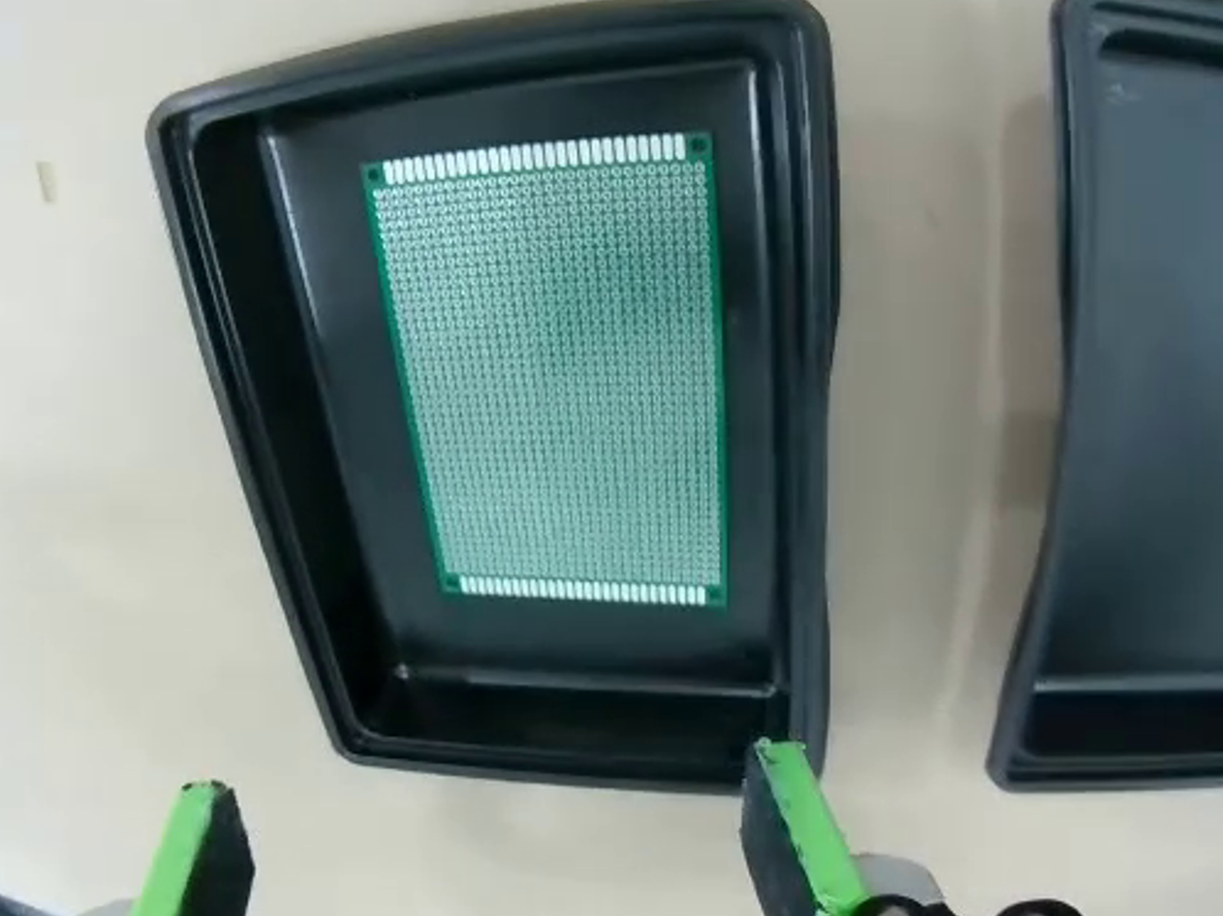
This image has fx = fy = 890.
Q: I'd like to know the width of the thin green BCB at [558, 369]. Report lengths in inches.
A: 3.1
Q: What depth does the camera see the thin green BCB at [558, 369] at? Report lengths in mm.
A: 206
